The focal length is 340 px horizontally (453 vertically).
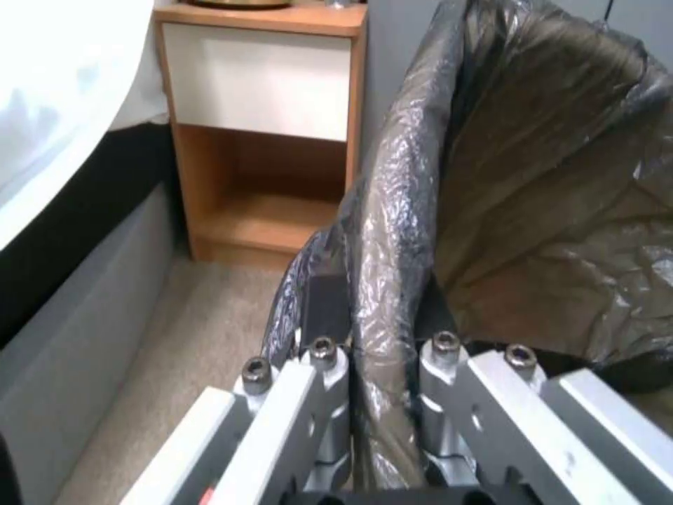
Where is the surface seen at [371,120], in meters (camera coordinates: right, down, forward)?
(0.103, -0.286, 0.975)

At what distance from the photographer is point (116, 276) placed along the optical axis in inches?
21.77

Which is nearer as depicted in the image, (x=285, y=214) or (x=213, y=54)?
(x=213, y=54)

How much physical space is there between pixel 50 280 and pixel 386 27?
31.43 inches

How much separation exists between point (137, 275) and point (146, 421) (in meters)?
0.20

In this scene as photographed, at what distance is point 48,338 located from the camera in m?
0.43

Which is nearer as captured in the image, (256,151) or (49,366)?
(49,366)

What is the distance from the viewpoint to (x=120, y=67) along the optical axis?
0.42 m

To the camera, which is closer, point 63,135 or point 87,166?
point 63,135

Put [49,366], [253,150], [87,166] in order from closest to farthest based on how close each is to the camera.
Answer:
[49,366]
[87,166]
[253,150]

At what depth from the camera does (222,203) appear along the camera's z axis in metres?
0.93

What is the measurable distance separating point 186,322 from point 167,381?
4.69 inches

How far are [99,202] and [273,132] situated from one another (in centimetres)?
31.2

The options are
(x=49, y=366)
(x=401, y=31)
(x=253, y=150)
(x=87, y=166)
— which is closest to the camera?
(x=49, y=366)

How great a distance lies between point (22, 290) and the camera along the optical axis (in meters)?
0.41

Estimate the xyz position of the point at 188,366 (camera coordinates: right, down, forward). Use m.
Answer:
(-0.280, 0.159, 0.650)

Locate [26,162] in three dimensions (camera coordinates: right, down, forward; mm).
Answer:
(-307, -69, 336)

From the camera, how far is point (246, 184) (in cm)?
100.4

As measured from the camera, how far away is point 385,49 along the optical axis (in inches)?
34.93

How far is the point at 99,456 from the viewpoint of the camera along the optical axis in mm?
523

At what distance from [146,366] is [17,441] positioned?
0.829 ft

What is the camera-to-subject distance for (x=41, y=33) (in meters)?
0.35

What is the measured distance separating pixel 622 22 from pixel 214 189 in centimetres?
101.6
